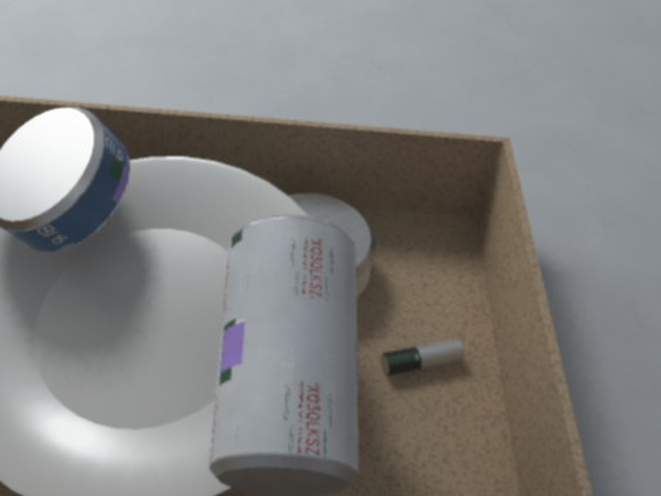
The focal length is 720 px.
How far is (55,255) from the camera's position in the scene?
0.430m

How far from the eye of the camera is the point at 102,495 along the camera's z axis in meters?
0.341

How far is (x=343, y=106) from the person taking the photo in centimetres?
63.3

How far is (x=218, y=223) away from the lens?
443 millimetres

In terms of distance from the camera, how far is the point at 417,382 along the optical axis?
447mm

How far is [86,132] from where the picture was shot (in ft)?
1.304

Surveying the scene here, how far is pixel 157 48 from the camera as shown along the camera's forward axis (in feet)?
2.181

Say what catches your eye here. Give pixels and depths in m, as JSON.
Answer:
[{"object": "can", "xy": [57, 180], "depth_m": 0.387}, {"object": "plate", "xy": [105, 346], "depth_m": 0.399}]

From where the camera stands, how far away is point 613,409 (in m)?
0.455
